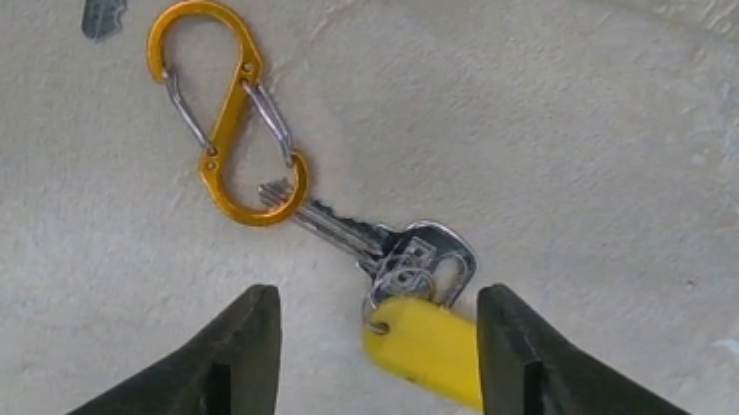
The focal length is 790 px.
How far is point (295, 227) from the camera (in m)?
0.18
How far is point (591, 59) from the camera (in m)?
0.17
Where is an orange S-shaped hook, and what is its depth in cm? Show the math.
Position in the image: (247, 91)
Opposite edges: (177, 2), (281, 222)
Size in pixels = √((281 − 177)² + (222 − 2)²) = 243 px
True size ≈ 5.2 cm
Depth = focal length × true size / size in pixels = 790 × 5.2 / 243 = 16.9 cm
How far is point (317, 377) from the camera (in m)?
0.20
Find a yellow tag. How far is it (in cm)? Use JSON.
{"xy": [425, 347], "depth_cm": 18.9}
